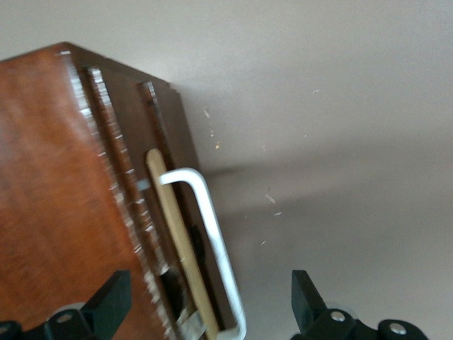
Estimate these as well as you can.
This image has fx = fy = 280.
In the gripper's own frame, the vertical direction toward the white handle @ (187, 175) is up.
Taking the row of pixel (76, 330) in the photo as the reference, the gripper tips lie above it.
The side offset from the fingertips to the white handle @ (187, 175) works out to 2.1 centimeters left.
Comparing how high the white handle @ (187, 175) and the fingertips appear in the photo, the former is higher.
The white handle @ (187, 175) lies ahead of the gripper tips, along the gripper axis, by 5.4 centimeters.
